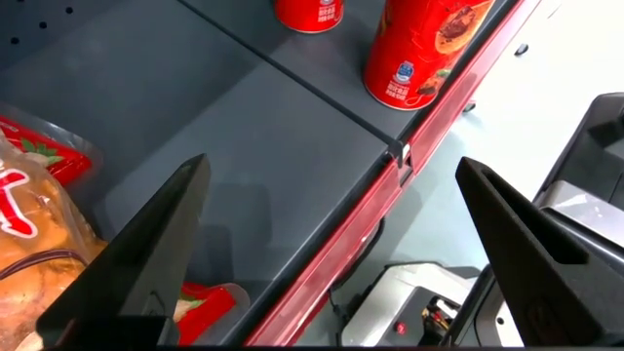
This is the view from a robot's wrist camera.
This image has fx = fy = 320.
distance camera to pixel column 259, row 204	232 mm
depth reading for pixel column 347, row 240	246 mm
pixel column 215, row 177 to pixel column 259, row 204 dist	39 mm
